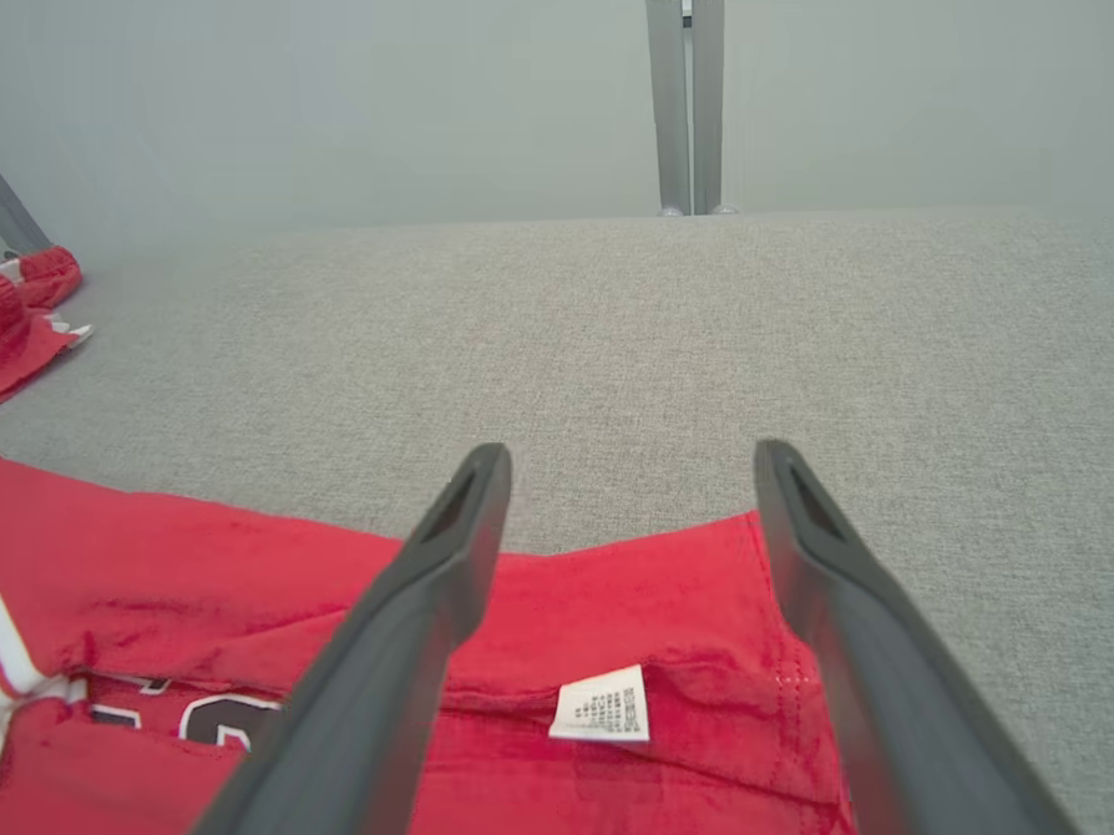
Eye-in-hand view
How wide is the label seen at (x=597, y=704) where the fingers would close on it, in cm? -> My estimate is 2.6 cm.
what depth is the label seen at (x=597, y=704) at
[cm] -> I'd estimate 17.4 cm.
